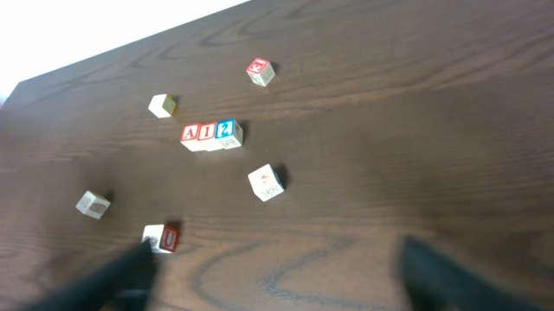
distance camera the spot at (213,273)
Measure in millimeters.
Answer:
334
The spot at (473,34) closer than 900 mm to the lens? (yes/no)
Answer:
yes
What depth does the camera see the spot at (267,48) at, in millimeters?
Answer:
506
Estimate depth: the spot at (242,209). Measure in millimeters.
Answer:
362
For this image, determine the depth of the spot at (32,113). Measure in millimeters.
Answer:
724
